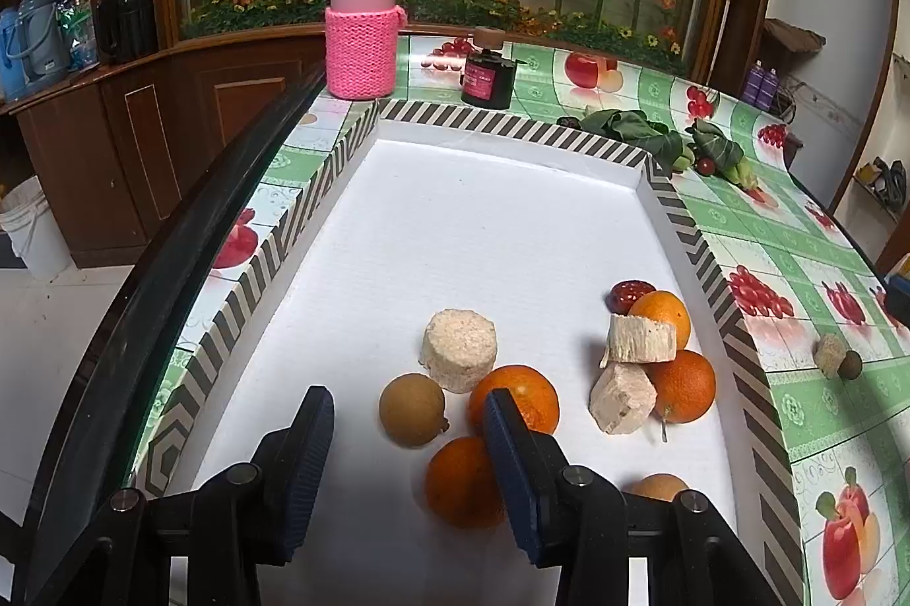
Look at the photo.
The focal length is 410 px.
> Between the tan round fruit near <413, 400> and the pink knitted bottle sleeve, which is further from where the shot was taken?
pink knitted bottle sleeve
> How wide is the tan round fruit near <413, 400>, so I know how far to open the claw? In centimeters, please. Round it. Digits only.
2
